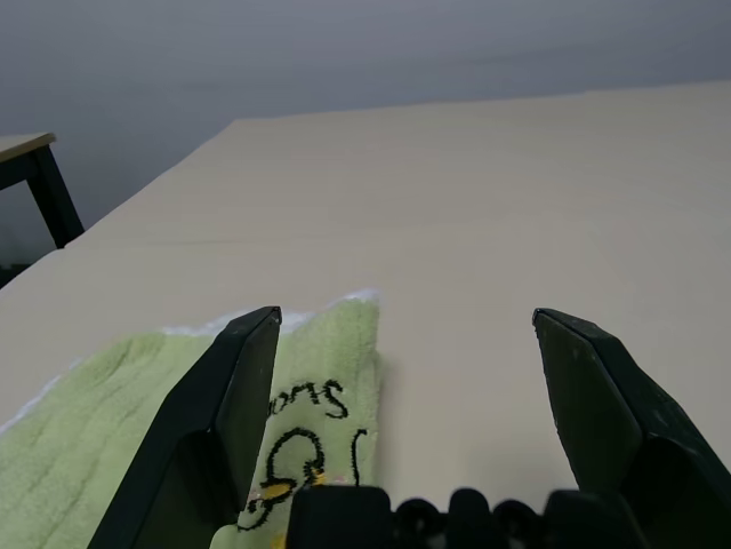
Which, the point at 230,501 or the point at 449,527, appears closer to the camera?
the point at 449,527

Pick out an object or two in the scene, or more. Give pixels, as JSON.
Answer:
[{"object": "yellow-green towel", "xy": [126, 424]}]

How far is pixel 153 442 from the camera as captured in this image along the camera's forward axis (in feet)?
0.234

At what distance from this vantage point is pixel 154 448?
0.070 metres

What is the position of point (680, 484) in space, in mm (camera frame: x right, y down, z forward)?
(48, 31, 68)

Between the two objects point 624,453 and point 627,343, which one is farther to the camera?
point 627,343

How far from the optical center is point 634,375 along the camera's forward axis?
8.4cm

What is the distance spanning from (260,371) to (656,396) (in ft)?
0.262

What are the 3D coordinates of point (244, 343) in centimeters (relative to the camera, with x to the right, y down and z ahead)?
(-2.5, 1.4, 9.5)

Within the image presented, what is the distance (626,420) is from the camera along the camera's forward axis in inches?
2.99

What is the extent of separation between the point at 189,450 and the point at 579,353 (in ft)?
0.257

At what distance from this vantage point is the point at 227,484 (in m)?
0.081

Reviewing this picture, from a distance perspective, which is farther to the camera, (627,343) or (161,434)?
(627,343)

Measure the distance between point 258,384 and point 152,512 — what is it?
0.042 m

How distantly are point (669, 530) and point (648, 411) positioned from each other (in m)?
0.018

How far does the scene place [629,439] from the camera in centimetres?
7.5

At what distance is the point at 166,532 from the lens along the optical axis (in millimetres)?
65

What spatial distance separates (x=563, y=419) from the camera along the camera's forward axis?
0.328 ft
